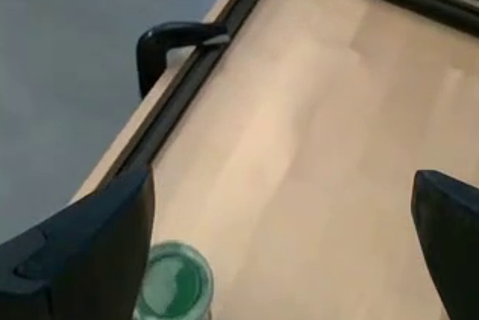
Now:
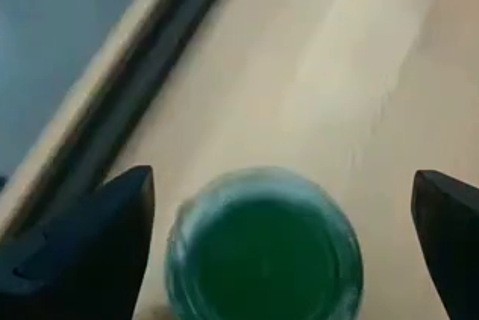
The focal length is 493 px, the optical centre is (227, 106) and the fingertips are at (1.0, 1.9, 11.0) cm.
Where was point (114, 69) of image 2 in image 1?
[106, 178]
